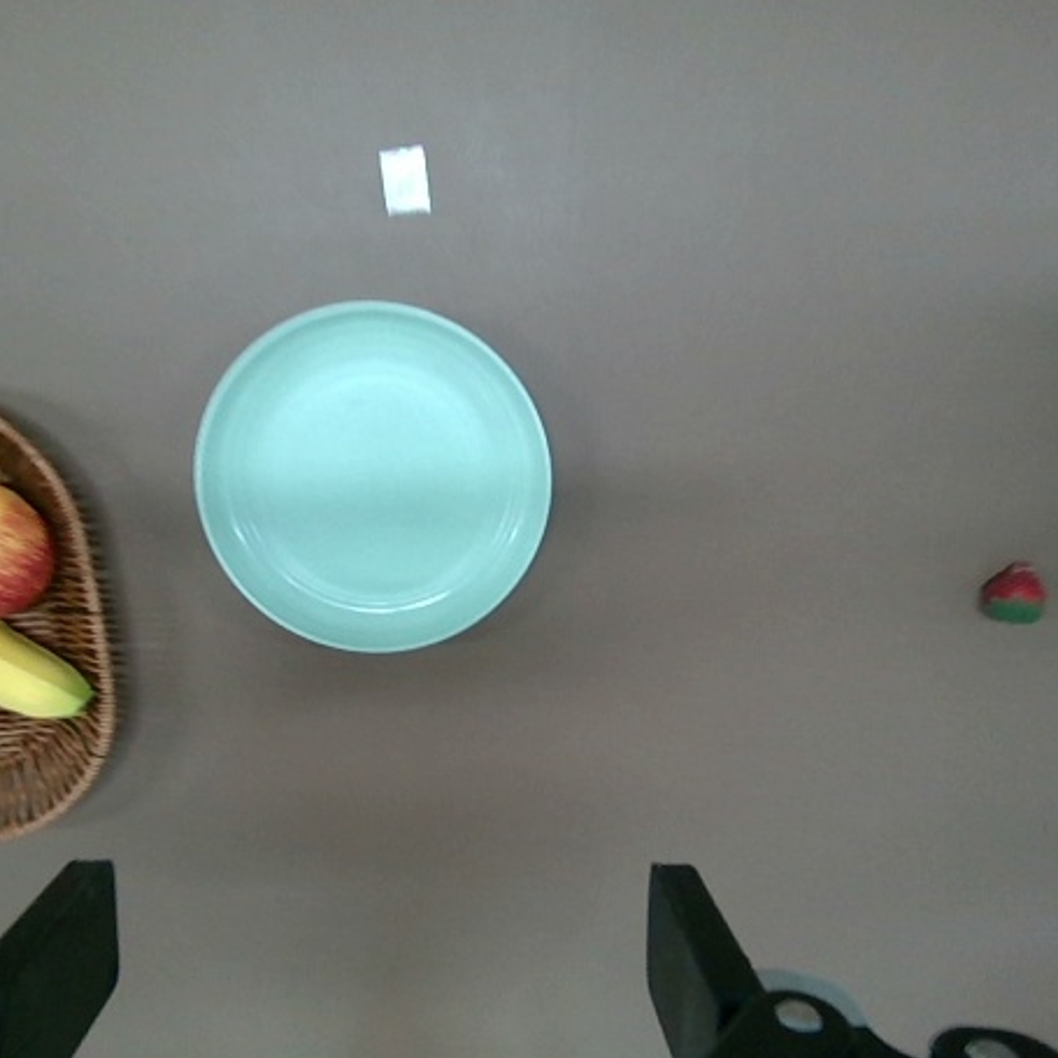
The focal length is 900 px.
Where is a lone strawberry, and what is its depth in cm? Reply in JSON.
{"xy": [1012, 591], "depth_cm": 52.6}
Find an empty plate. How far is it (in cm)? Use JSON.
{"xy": [375, 475], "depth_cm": 52.3}
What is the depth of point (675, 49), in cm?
47.2
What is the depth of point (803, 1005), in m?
0.104
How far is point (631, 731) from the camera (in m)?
0.567
